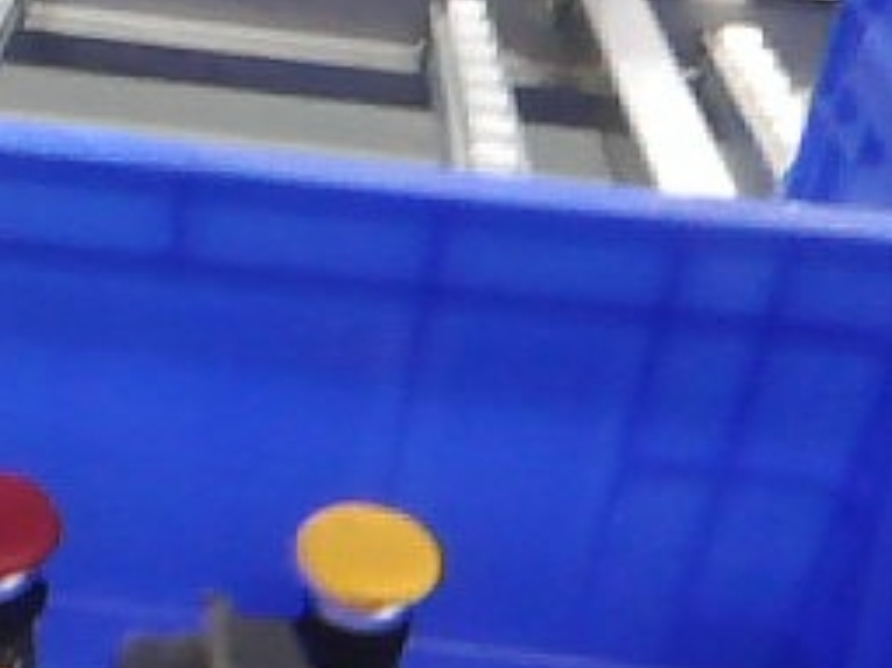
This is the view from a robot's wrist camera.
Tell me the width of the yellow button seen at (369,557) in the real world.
Roughly 3.6 cm.
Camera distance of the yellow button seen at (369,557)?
Roughly 43.1 cm.
